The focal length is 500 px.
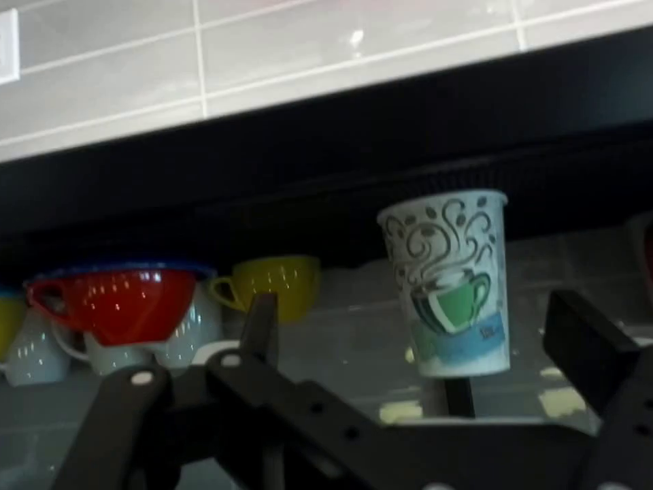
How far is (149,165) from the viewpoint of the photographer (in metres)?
0.280

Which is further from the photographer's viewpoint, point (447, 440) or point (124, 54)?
point (124, 54)

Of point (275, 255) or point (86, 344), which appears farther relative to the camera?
point (86, 344)

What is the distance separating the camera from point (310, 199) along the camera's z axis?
0.282 m

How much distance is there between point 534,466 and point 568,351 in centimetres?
7.2

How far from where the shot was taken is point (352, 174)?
257 mm

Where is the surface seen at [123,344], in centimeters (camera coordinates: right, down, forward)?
(-14.6, 7.1, 35.8)

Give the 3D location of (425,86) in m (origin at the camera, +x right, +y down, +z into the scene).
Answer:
(0.050, -0.080, 0.252)

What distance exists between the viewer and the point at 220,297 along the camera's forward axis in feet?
1.689

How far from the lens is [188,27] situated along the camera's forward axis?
0.702 meters

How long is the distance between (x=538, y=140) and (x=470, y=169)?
36mm

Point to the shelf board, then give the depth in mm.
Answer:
[289,160], 263 mm

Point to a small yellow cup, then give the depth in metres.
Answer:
[289,283], 0.494 metres

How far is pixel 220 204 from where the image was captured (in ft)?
0.904

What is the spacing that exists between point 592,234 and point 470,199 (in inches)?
11.58

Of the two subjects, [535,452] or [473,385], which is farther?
[473,385]

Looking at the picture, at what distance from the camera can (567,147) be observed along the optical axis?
242 mm

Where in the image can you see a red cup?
(127, 307)

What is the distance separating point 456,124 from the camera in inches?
9.70

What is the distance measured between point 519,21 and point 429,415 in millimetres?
477
